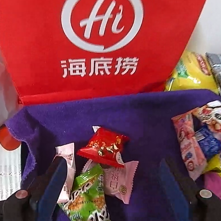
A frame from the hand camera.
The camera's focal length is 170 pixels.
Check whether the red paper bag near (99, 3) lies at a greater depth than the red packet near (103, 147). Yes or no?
no
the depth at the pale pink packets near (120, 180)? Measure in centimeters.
18.7
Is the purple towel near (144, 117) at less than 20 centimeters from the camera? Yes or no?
no
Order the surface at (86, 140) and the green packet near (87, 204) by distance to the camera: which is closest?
green packet near (87, 204)
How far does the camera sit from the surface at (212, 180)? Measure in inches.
7.7
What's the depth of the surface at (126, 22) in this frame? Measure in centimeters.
16.5
